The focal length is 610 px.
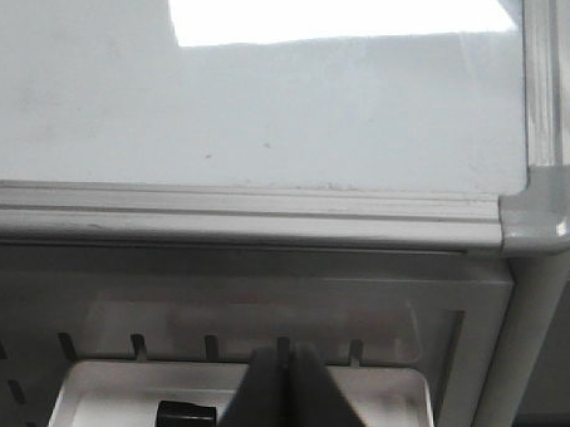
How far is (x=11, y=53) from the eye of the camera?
0.24m

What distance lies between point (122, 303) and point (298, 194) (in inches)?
5.58

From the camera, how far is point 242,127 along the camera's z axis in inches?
9.20

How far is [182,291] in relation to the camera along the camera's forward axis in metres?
0.31

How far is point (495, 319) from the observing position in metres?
0.30

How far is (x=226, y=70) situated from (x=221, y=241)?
0.07m

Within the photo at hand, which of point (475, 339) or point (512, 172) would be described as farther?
point (475, 339)

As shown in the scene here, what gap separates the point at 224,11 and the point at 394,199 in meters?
0.10

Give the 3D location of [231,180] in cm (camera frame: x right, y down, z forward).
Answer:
(-2.0, -1.2, 22.9)

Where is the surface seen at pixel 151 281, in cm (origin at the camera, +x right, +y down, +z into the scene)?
(-6.4, 3.3, 29.6)

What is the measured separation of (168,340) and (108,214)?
0.14 meters

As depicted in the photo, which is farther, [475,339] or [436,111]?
[475,339]

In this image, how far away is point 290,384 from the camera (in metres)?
0.10

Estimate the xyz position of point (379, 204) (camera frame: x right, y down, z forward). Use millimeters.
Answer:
(35, -3, 225)

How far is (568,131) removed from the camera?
8.88 inches

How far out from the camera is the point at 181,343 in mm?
342

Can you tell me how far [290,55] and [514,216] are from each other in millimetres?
103

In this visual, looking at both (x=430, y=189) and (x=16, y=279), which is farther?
(x=16, y=279)

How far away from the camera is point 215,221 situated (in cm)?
22.5

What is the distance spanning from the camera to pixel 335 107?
23.5cm

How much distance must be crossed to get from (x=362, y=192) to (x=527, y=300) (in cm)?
11.6
